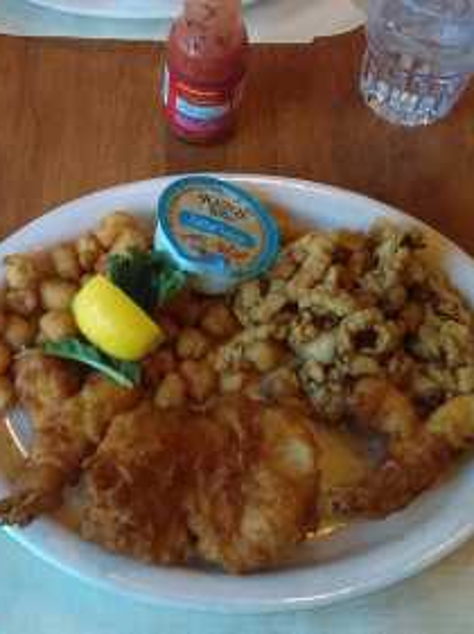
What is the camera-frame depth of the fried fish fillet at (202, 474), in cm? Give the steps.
Edge pixels: (83, 484), (320, 484)
Real size across the view ≈ 11.2 cm
Apparent size = 320 - 83 = 237 px
Focal length ≈ 670 px
Depth = focal length * real size / apparent size = 670 * 11.2 / 237 = 31.7 cm
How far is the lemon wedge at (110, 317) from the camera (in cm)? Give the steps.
Edge pixels: (77, 291), (147, 354)
Real size across the view ≈ 4.8 cm
Apparent size = sqrt((147 - 77)^2 + (354 - 291)^2) = 94 px
Depth = focal length * real size / apparent size = 670 * 4.8 / 94 = 34.2 cm
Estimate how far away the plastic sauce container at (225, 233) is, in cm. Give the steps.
Edge pixels: (154, 236), (281, 236)
Real size across the view ≈ 7.0 cm
Apparent size = 281 - 154 = 127 px
Depth = focal length * real size / apparent size = 670 * 7.0 / 127 = 36.9 cm
